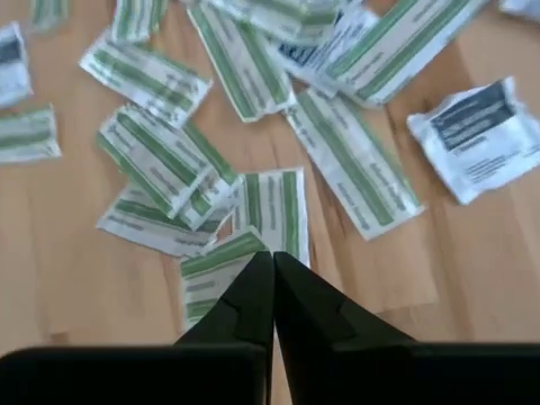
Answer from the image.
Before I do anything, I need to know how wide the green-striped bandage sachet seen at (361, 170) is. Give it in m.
Something like 0.034 meters.

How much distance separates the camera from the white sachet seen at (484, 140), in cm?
Roughly 17.6 centimeters.

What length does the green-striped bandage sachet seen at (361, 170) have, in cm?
My estimate is 8.6 centimeters.

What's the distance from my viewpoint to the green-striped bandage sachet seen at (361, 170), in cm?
Depth: 19.0 centimeters.

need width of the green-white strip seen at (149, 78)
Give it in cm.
3.2 centimeters or so.

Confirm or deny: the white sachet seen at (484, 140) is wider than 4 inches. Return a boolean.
false

